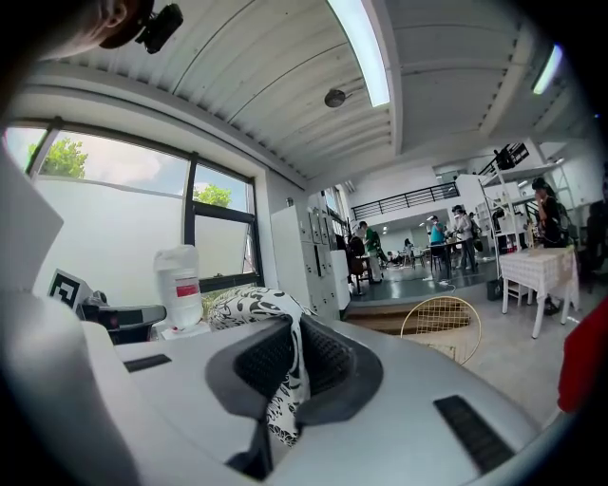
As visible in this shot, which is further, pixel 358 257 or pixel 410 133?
pixel 358 257

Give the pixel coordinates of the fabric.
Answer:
(250,307)

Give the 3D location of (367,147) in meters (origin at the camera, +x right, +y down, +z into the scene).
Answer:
(1.160, -1.722, 2.068)

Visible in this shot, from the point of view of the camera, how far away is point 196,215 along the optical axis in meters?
1.360

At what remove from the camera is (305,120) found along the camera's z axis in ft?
4.845

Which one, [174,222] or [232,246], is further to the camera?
[232,246]

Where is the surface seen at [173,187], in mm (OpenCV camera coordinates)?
(-1337, -630, 1165)

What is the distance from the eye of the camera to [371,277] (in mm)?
3624

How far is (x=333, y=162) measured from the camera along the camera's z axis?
244.4cm

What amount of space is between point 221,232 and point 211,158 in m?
0.959

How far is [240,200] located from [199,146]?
90.9 centimetres

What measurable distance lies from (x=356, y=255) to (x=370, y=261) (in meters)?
0.895

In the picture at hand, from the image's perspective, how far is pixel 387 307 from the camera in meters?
2.058

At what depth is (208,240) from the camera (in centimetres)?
148.2

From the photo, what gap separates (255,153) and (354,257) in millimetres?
2638

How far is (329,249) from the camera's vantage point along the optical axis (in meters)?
2.270

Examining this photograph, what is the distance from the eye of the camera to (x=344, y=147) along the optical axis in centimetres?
205.6

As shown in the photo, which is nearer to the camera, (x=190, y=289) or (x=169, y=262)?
(x=169, y=262)
